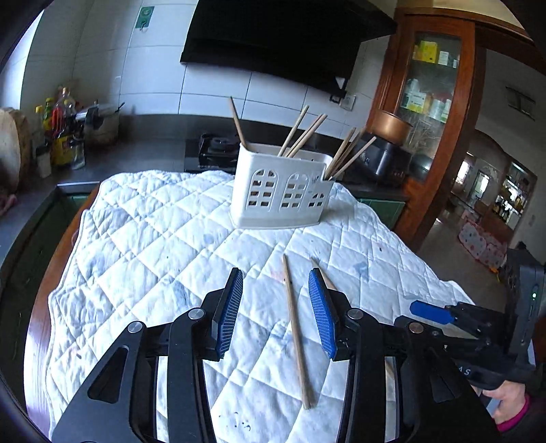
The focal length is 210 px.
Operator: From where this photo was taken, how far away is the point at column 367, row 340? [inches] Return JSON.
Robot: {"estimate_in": 2.4}
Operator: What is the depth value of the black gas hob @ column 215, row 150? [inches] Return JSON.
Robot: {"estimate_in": 29.7}
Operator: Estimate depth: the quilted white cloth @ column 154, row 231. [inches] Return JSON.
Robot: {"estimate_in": 12.4}
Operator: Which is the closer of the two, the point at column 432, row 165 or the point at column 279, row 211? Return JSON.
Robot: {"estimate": "point at column 279, row 211"}
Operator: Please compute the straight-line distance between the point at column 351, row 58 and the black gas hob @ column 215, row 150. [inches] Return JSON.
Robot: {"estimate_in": 36.8}
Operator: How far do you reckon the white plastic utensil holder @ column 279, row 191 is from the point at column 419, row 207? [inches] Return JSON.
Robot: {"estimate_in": 39.9}
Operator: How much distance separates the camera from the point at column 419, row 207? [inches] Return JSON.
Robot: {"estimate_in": 38.6}
